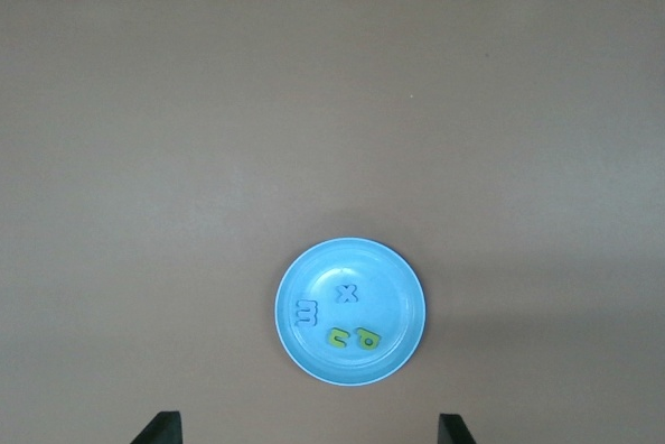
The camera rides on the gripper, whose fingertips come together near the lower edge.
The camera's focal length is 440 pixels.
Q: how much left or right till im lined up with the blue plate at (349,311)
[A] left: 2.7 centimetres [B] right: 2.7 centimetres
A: [B]
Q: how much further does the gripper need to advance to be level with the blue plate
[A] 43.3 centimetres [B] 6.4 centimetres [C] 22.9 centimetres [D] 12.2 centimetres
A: [A]
